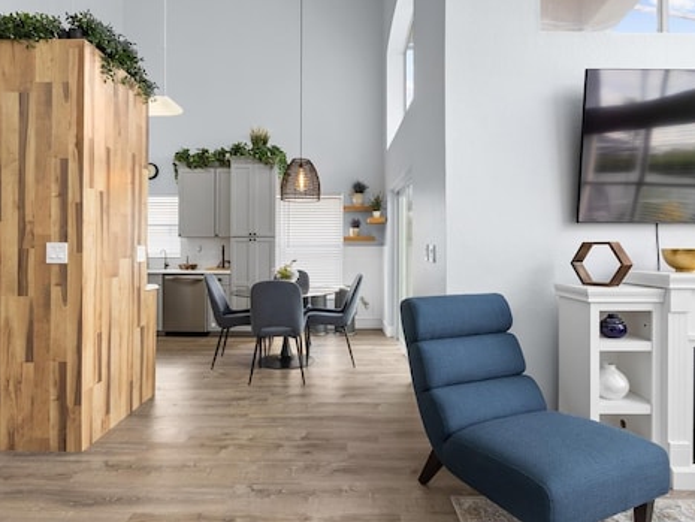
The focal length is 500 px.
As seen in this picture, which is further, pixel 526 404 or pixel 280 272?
pixel 280 272

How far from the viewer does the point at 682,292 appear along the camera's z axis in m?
2.49

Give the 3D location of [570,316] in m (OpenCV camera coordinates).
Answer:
(1.23, 0.30, 2.83)

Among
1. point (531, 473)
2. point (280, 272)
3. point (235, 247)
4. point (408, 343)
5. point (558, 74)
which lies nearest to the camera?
point (531, 473)

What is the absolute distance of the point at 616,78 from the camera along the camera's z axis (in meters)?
2.84

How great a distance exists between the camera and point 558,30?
305 cm

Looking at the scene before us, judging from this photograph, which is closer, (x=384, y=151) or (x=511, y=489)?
(x=511, y=489)

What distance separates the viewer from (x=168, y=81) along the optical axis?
7380 mm

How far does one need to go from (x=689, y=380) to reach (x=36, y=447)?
3.48 meters

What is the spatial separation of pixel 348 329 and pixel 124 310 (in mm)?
4000

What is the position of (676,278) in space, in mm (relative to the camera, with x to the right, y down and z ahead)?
(1589, 84, 2474)

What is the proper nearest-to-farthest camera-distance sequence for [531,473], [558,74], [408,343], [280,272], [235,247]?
[531,473] < [408,343] < [558,74] < [280,272] < [235,247]

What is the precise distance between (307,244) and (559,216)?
472 cm

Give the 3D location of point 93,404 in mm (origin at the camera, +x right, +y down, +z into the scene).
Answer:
(-1509, 848, 2956)

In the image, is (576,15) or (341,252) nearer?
(576,15)

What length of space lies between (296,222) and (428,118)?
3.97 m

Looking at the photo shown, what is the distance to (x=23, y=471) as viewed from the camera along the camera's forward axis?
102 inches

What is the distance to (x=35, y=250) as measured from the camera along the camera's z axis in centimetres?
280

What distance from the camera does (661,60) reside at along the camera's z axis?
3024 millimetres

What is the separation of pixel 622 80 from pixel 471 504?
7.89 ft

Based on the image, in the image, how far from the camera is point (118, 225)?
3.26 m

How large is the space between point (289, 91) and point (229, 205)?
1985 millimetres

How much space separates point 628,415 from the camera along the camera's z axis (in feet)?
9.00
